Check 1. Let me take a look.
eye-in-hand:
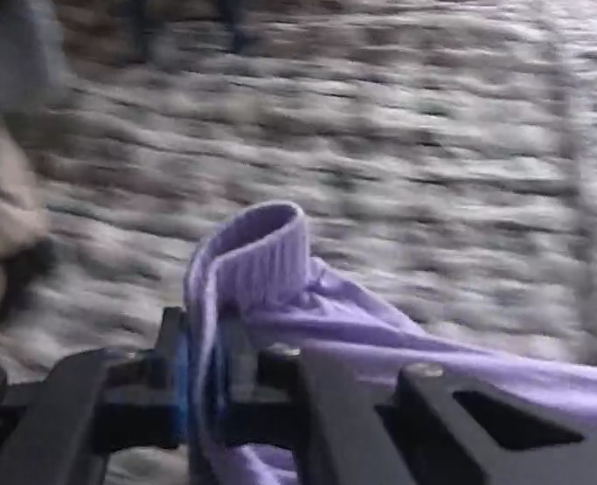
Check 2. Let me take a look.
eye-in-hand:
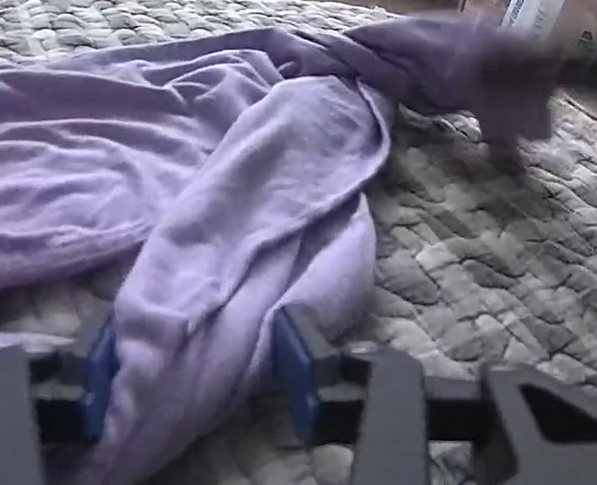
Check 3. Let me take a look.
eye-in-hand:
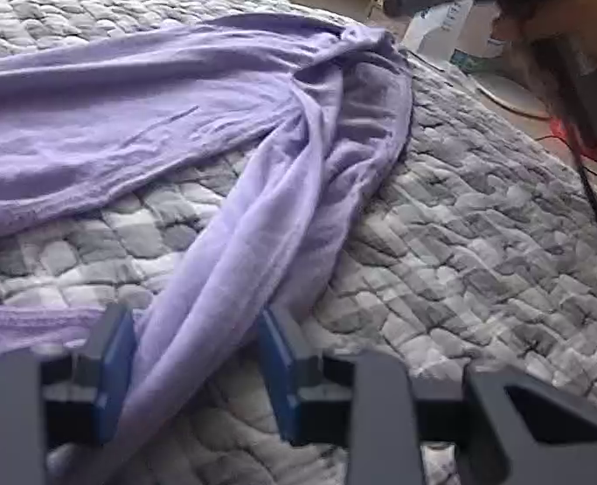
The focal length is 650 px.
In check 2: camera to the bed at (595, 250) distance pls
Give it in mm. Approx. 264 mm
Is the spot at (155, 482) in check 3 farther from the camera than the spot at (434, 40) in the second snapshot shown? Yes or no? No
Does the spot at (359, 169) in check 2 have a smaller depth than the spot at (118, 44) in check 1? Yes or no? Yes
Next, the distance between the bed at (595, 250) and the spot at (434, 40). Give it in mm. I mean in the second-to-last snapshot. Approx. 122 mm
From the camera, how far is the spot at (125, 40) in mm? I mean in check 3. Approx. 335 mm
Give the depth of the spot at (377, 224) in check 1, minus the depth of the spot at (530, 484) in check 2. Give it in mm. 182 mm
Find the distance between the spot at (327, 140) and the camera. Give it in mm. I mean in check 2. Approx. 250 mm
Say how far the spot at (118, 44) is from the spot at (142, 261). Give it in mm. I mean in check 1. Approx. 173 mm
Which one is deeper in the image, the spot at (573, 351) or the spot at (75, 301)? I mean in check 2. The spot at (573, 351)
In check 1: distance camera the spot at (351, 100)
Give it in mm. Approx. 308 mm
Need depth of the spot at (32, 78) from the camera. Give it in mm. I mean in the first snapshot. Approx. 162 mm
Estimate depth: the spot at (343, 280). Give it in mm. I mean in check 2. Approx. 182 mm
